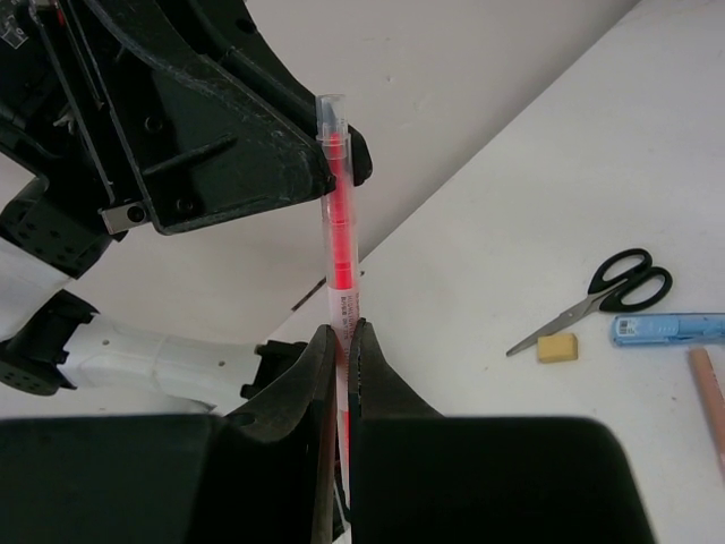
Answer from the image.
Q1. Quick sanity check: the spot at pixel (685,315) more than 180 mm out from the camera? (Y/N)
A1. Y.

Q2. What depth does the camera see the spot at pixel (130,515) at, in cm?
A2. It's about 3.0 cm away.

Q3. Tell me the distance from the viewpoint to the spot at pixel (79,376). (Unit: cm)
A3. Estimated at 43.7 cm.

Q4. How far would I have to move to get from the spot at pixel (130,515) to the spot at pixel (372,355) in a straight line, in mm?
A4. Best guess: 84 mm.

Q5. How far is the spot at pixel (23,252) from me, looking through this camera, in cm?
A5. The depth is 28.5 cm.

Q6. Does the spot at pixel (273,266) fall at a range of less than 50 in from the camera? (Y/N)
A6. Y.

